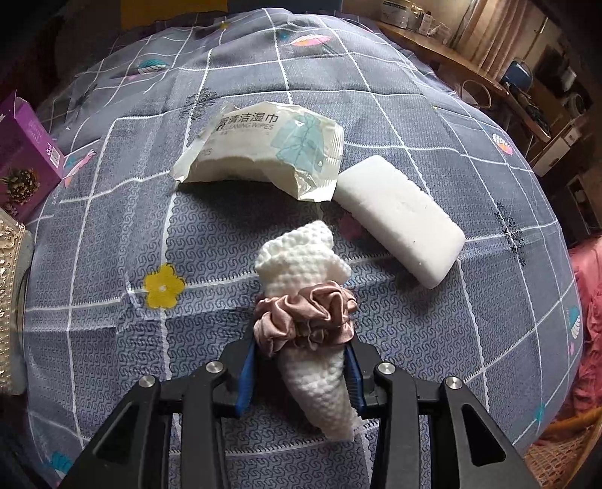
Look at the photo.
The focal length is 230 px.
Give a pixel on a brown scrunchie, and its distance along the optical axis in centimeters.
(305, 316), 9.2 cm
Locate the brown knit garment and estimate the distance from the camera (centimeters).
brown knit garment not visible
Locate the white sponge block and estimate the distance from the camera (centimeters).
(399, 218), 13.9 cm
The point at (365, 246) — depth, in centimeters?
15.1
